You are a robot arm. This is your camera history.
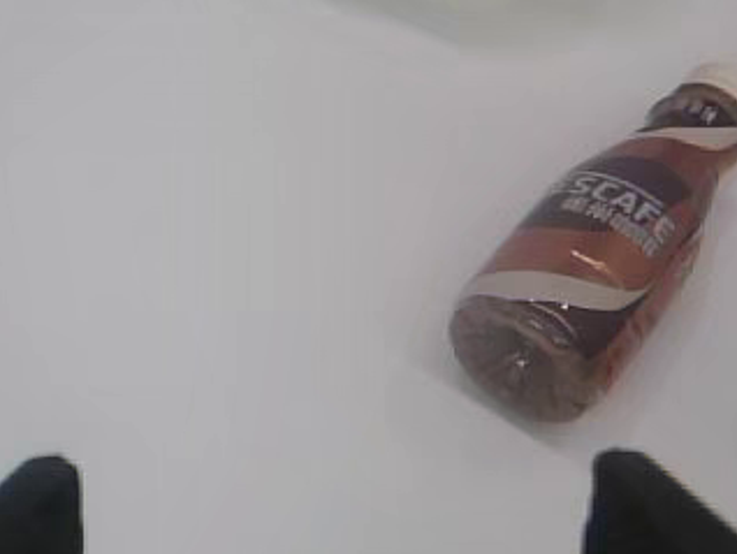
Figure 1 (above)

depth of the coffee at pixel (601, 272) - 372 mm
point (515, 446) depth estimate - 399 mm
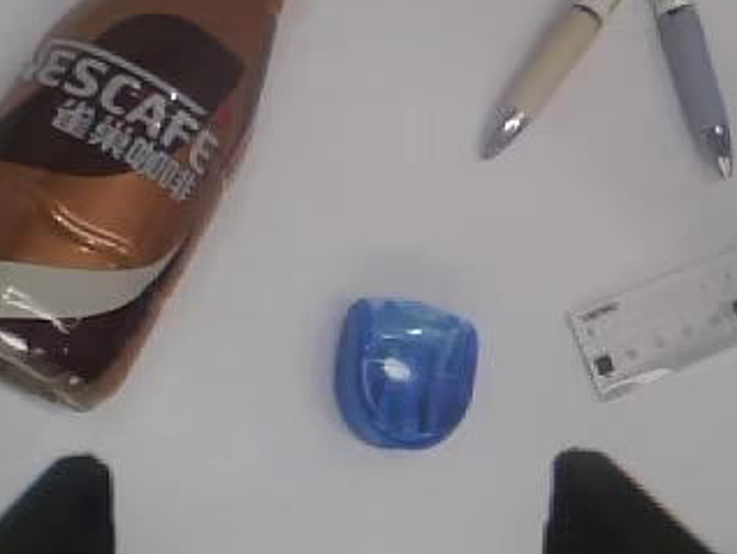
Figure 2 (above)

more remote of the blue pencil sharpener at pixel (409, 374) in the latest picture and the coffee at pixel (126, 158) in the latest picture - The blue pencil sharpener
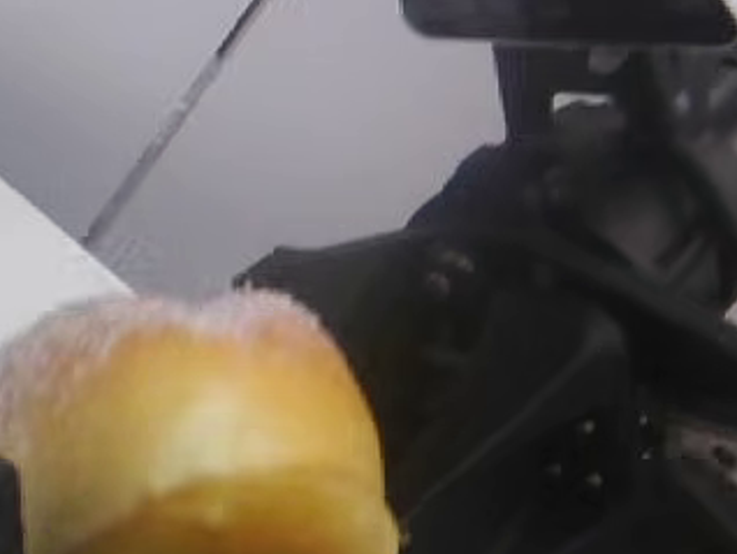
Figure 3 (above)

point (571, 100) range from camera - 229 mm
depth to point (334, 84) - 898 mm
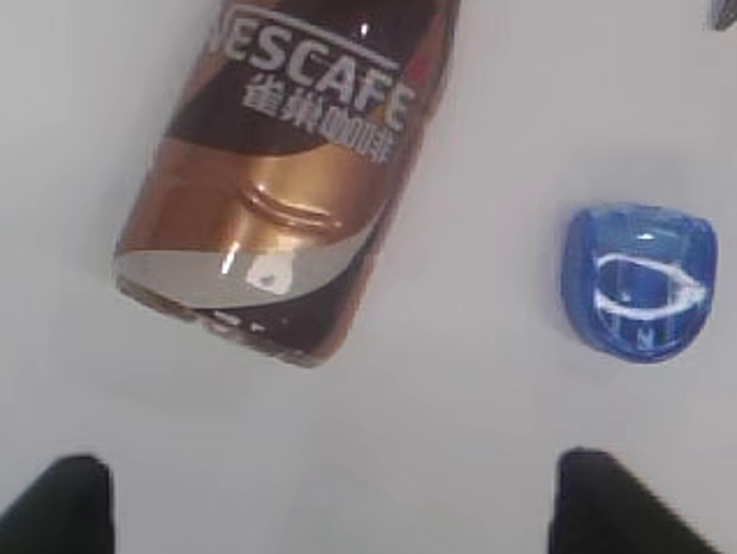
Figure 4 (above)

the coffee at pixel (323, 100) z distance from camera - 241 mm
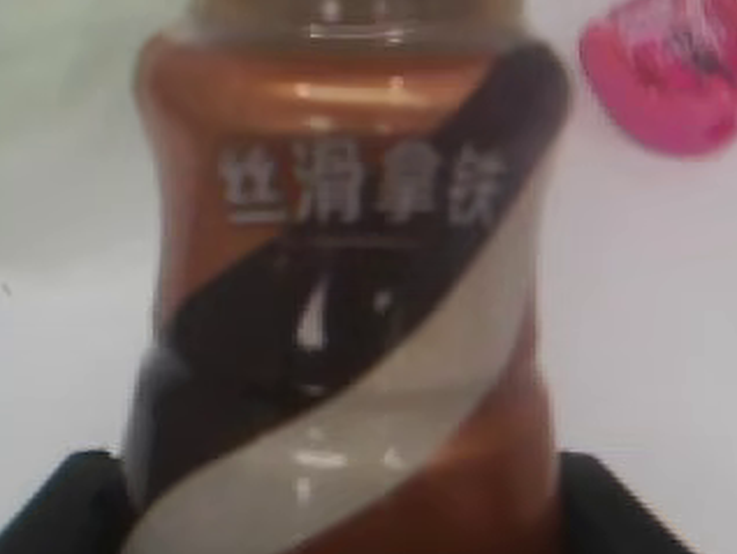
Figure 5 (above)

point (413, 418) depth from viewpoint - 90 mm
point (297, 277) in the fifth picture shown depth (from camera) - 87 mm
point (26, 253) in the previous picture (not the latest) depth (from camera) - 290 mm
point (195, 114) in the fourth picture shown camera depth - 247 mm
